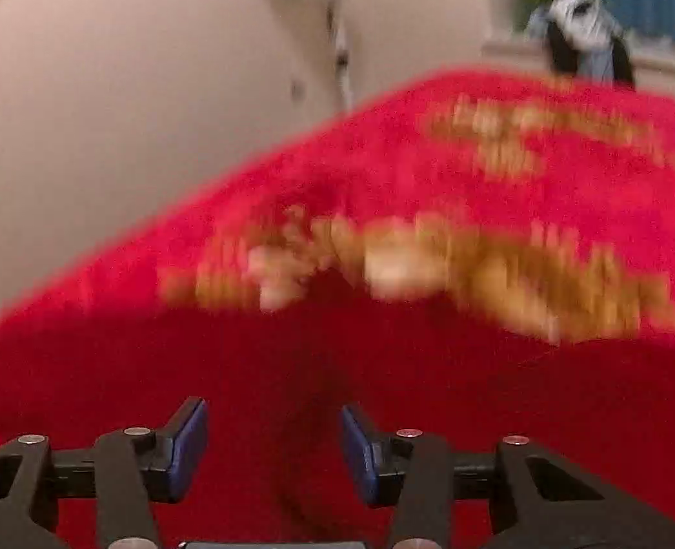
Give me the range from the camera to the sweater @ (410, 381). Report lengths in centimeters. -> Roughly 33.8 cm from the viewpoint.
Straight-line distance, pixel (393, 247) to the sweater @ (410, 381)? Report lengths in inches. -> Around 8.0 in, point to point.
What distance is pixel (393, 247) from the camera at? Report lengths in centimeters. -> 51.4 cm.
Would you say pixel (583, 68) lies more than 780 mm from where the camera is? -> yes
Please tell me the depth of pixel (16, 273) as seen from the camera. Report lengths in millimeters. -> Maybe 1205 mm.
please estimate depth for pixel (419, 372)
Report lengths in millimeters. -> I'd estimate 345 mm.
